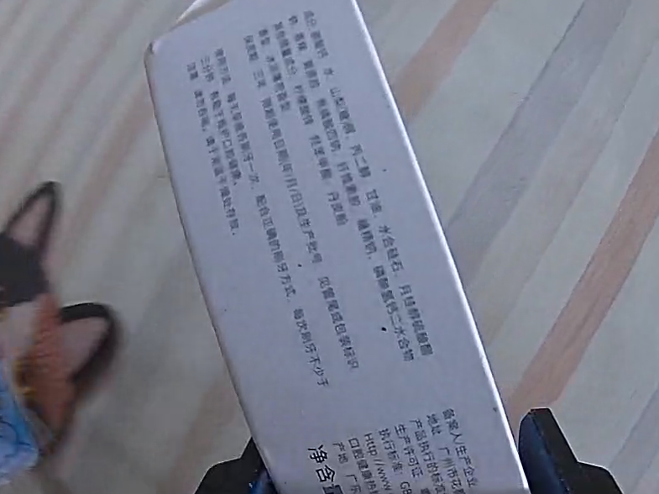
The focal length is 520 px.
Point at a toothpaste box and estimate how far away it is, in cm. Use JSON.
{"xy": [345, 303], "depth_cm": 9.1}
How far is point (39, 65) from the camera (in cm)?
19.8
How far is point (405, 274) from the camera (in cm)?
9.1
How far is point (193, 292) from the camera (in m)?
0.166
